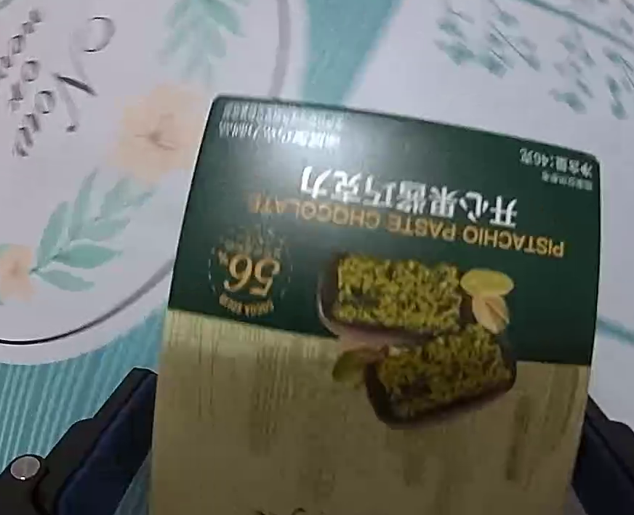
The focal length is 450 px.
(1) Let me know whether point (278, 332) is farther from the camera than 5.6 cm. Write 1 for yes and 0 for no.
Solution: 1
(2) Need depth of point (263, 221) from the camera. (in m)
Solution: Approx. 0.097 m
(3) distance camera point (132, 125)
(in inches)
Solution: Approx. 5.4 in
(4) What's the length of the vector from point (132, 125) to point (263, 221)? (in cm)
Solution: Approx. 7.4 cm
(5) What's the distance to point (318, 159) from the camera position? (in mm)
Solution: Approx. 99 mm
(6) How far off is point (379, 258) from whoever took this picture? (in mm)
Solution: Approx. 94 mm
